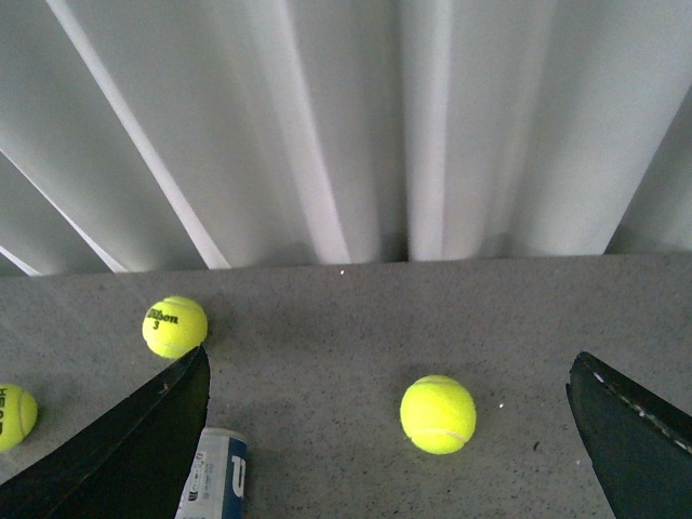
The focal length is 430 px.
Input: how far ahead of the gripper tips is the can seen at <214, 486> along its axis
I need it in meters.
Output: Close to 0.138 m.
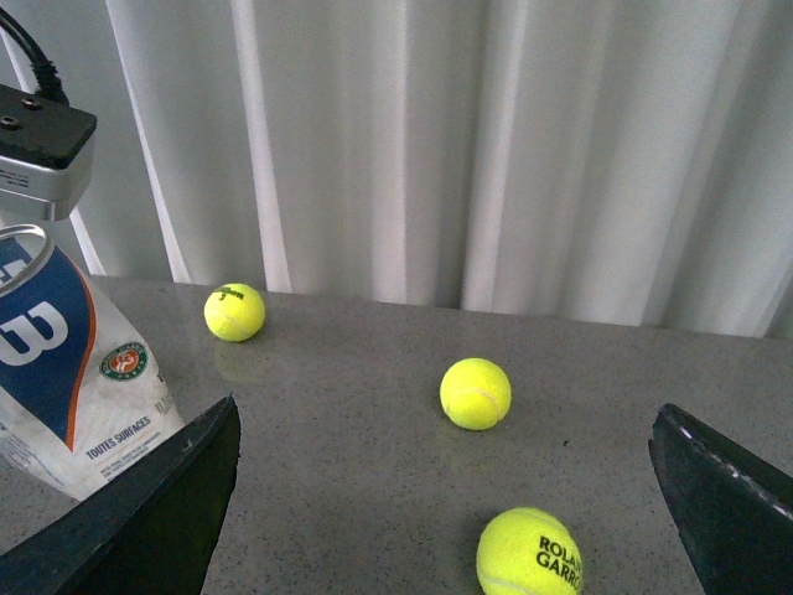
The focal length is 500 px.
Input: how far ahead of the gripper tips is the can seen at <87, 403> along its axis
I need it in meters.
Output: Close to 0.104 m.
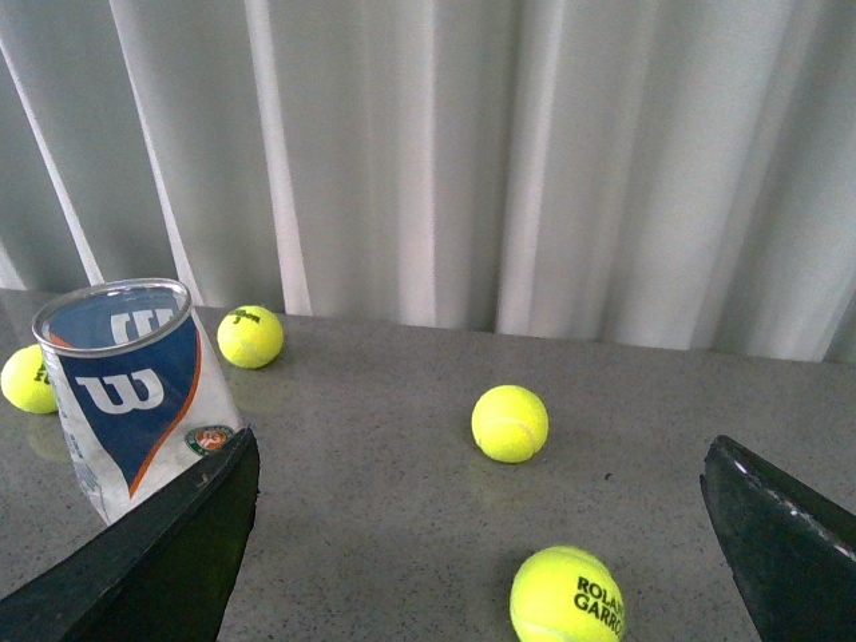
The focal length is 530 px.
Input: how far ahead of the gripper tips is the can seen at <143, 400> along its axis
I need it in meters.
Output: Close to 0.144 m.
